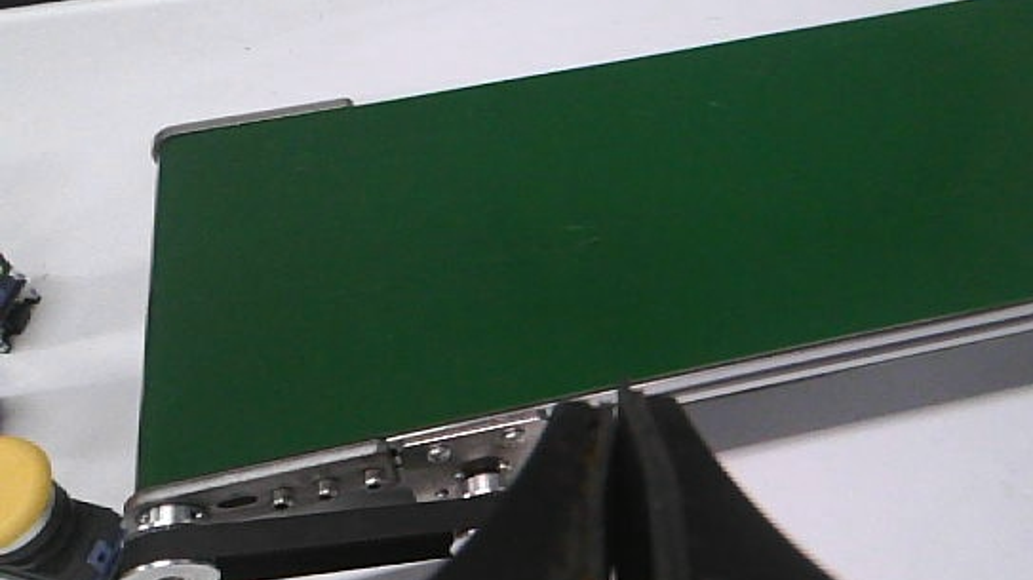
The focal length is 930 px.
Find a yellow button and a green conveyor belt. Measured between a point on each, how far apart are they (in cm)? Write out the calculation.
Yellow button: at (23, 491), depth ≈ 28.3 cm
Green conveyor belt: at (628, 232), depth ≈ 34.4 cm
Gap in the image plane ≈ 20.0 cm
Depth gap = 34.4 − 28.3 = 6.1 cm
Distance = √(gap in the image plane² + depth gap²) = √(20.0² + 6.1²) = 20.9 cm
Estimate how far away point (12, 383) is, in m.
0.387
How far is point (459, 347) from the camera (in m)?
0.318
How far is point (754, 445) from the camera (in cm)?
37.0
